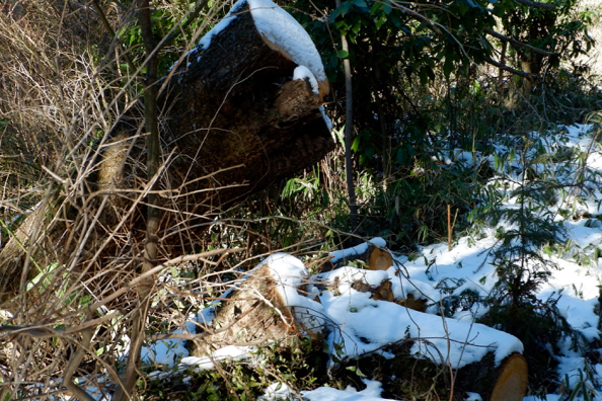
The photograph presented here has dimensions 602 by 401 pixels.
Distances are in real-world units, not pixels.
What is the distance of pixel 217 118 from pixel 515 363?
160cm

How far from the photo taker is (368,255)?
12.3 ft

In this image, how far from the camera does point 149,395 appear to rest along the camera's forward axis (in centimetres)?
282

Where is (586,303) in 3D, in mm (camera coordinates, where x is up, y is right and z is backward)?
(-525, 1457, -3603)

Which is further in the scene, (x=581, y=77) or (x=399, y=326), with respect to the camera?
(x=581, y=77)

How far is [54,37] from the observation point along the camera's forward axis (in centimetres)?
533

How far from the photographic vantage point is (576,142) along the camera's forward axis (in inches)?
226

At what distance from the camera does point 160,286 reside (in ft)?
6.45

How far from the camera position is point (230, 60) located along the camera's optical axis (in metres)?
3.14

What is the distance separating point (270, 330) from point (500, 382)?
0.93 m

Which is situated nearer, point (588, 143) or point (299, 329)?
point (299, 329)

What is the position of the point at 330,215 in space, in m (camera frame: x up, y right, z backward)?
(-0.10, 0.20, -4.65)

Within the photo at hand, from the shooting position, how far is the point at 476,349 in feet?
9.18

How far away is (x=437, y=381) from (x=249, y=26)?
1.62 meters

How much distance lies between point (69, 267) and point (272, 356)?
4.36ft

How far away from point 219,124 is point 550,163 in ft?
9.55

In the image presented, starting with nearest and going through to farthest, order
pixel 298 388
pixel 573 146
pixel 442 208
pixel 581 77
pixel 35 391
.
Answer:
pixel 35 391 → pixel 298 388 → pixel 442 208 → pixel 573 146 → pixel 581 77

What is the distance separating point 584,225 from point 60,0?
434 centimetres

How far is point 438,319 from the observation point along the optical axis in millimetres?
3058

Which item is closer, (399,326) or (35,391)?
(35,391)

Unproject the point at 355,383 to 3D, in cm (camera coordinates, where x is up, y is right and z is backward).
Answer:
(-73, 22, -292)

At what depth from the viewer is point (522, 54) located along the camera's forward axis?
21.0 ft

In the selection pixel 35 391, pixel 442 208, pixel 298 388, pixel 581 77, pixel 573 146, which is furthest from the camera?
pixel 581 77
